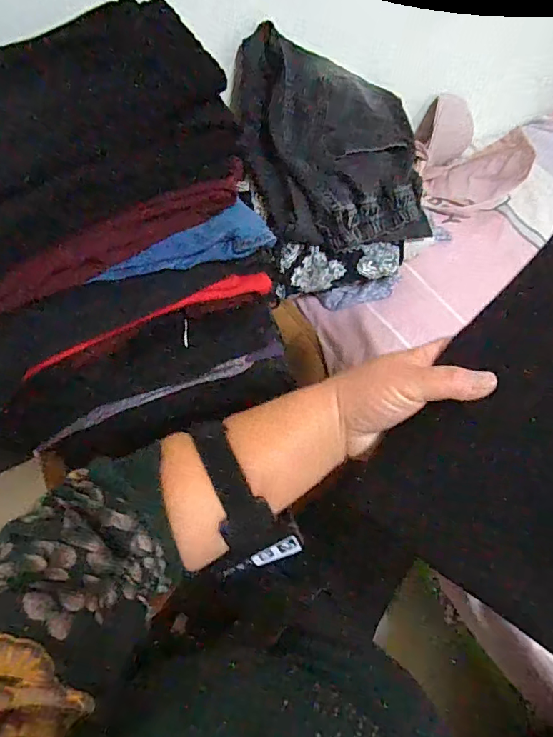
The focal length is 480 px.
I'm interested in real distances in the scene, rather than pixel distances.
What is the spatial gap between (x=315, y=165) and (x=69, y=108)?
329mm

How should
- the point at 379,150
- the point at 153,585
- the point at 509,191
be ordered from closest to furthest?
the point at 153,585 < the point at 379,150 < the point at 509,191

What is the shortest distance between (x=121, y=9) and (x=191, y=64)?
3.09 inches

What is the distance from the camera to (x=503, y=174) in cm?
88.6

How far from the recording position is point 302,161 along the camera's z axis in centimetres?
66.4

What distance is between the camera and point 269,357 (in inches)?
23.04

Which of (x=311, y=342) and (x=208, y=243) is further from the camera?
(x=311, y=342)

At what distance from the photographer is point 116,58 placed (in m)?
0.461

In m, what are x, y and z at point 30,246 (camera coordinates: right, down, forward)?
(-0.231, -0.115, 0.447)

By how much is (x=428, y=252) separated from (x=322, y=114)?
0.947 feet

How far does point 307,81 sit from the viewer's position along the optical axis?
0.692m

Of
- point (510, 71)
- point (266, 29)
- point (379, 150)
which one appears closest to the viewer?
point (266, 29)

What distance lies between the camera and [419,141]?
2.913 feet

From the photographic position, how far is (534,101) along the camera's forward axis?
0.995 metres

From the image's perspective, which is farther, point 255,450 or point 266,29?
point 266,29

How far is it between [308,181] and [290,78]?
0.155m

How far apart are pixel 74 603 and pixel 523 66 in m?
1.220

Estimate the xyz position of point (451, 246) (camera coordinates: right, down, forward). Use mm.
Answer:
(307, -215, 832)

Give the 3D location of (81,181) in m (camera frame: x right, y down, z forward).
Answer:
(-0.187, -0.180, 0.457)

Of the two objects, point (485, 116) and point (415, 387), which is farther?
point (485, 116)

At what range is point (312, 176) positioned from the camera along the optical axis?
660 millimetres

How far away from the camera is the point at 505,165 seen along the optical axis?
34.82 inches

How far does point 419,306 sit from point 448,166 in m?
0.342
